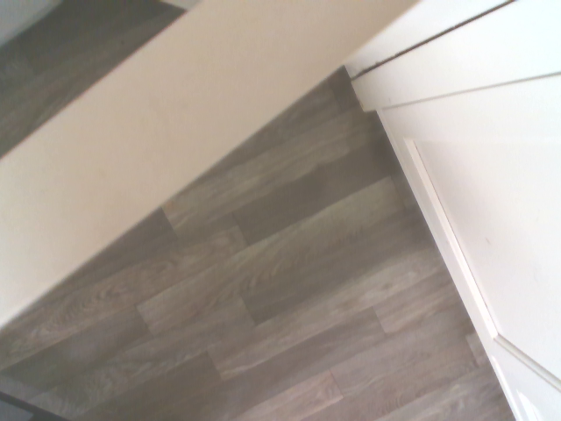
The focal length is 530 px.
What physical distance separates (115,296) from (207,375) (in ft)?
0.690

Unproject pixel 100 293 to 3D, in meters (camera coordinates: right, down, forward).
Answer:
(-0.299, 0.135, 0.887)

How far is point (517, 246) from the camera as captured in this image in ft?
1.928

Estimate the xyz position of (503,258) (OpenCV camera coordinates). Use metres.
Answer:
(0.269, 0.056, 0.646)

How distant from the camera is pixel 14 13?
26.79 inches

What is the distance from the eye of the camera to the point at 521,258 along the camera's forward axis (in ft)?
1.946

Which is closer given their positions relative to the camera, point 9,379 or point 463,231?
point 463,231

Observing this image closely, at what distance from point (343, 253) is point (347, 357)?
189 mm

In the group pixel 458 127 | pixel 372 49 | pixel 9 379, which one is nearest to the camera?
pixel 458 127

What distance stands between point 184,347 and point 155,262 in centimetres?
15.7

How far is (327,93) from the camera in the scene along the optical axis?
0.868m

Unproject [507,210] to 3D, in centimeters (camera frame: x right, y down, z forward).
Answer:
(24.0, -0.2, 56.5)

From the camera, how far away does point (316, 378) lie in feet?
3.093

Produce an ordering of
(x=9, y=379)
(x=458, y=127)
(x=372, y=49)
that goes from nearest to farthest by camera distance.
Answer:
(x=458, y=127) → (x=372, y=49) → (x=9, y=379)

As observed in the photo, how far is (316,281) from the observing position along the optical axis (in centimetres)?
91.5

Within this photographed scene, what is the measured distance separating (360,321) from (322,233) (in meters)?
0.172

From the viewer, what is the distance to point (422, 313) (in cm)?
93.9

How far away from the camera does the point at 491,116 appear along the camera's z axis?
1.625 feet

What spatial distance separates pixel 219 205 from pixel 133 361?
306mm

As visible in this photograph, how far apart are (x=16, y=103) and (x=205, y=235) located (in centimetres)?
35.5

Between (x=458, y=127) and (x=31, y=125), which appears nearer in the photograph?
(x=458, y=127)

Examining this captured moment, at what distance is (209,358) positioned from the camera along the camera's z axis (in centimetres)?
92.1

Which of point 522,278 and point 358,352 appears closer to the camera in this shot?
point 522,278
